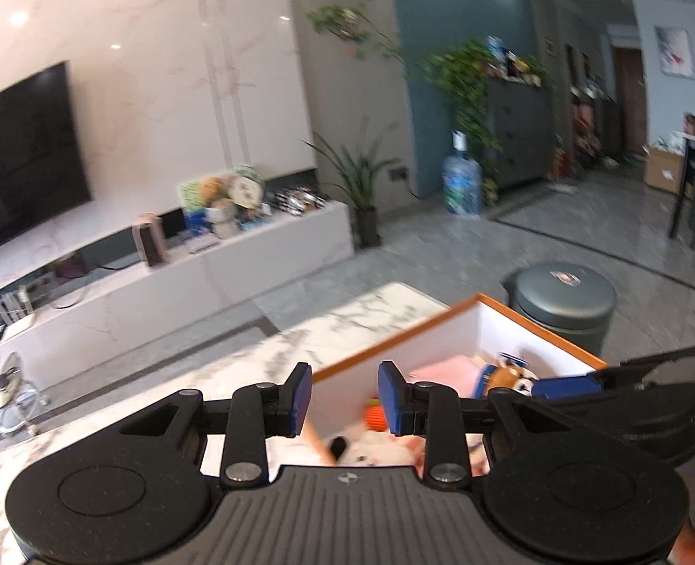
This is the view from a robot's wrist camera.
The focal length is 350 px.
Question: If I'm looking through this camera, how far away is the surface at (166, 261)?
Answer: ~141.2 centimetres

Question: Judge whether the surface at (287, 53) lies more than 300 centimetres away from the camera. Reply YES or NO.
Answer: NO

Question: What's the distance from my viewpoint to the surface at (252, 470)?
Answer: ~6.1 centimetres

Question: Please identify which of the surface at (510, 443) and the surface at (342, 152) is nearest the camera.
Answer: the surface at (510, 443)

Question: The surface at (490, 405) or the surface at (95, 113), farther from camera?
Answer: the surface at (95, 113)

Question: Can you measure the surface at (166, 261) to the surface at (510, 443)?
Answer: ~159.4 centimetres

